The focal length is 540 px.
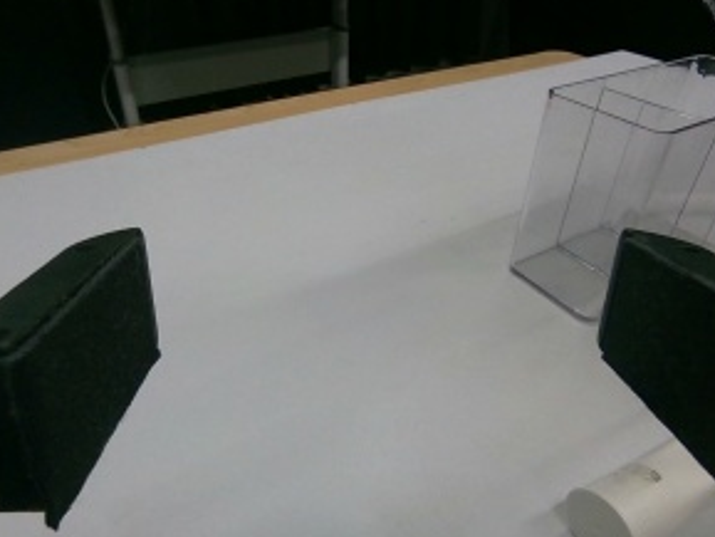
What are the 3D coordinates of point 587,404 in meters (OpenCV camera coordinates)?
(0.100, 0.059, 0.235)

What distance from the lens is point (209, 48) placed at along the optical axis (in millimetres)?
1766

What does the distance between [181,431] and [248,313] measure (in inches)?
3.03

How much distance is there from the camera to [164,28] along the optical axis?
195.9 cm

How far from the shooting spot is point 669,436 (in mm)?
221

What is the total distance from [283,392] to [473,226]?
17.7 cm

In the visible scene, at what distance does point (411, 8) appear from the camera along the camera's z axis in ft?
8.407

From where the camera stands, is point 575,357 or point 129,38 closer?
point 575,357

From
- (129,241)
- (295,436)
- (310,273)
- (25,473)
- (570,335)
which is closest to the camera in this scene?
(25,473)

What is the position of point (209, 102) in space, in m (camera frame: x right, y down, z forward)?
(-0.569, -0.634, 2.048)

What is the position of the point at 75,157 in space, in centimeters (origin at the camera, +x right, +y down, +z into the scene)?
(-25.0, -9.9, 46.8)

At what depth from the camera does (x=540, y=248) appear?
0.945ft

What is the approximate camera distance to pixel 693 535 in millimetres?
188

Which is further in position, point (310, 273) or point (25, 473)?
point (310, 273)

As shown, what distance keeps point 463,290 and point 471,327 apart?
0.030 metres

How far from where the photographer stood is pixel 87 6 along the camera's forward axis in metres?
1.593

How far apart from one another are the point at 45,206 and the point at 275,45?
164.8 centimetres

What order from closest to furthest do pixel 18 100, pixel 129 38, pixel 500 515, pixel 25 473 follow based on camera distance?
pixel 25 473, pixel 500 515, pixel 18 100, pixel 129 38

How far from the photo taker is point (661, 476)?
18.0 cm

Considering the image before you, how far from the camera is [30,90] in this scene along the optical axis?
167.0 centimetres

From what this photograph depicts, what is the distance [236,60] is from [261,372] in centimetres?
177.2

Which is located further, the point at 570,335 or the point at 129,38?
the point at 129,38

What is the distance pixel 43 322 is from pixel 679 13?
1233mm
